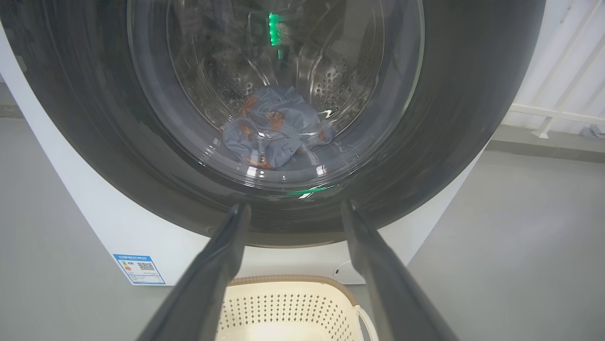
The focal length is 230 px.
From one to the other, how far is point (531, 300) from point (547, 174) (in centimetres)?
83.0

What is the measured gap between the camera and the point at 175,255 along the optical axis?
0.379 metres

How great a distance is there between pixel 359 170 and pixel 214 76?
23.8cm

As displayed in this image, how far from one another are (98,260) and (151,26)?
0.500m

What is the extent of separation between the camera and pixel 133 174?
0.251 meters

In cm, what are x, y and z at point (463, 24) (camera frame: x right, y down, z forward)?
(14.2, -12.5, 19.9)

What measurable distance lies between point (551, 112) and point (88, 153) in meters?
1.664

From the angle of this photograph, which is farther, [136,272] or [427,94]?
[136,272]

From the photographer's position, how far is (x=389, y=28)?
252 mm

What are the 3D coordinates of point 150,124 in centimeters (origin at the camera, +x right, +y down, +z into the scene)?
(-16.6, -4.4, 24.9)

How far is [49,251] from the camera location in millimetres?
460

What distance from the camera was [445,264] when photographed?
58.0cm

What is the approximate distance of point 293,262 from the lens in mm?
420

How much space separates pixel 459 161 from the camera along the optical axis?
26.7cm

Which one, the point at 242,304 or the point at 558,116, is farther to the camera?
the point at 558,116

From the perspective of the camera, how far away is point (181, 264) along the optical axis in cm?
39.5
